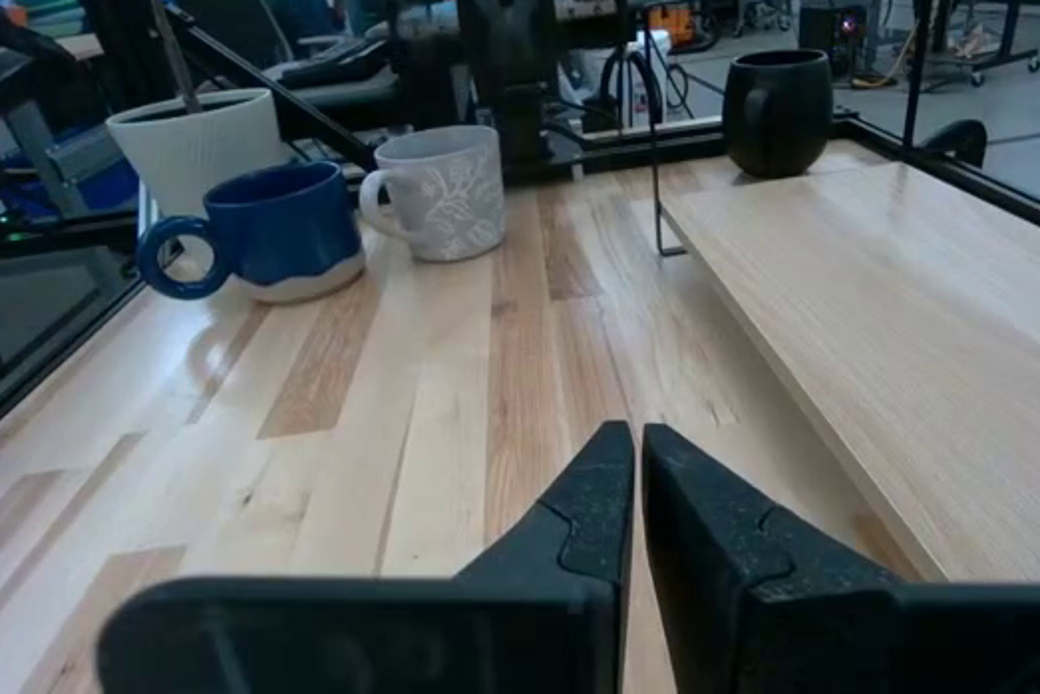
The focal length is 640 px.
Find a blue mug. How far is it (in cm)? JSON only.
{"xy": [279, 233], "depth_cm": 50.7}
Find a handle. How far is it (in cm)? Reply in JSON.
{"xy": [173, 227], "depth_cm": 50.6}
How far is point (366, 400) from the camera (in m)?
0.393
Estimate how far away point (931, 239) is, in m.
0.402
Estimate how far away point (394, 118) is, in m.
1.162
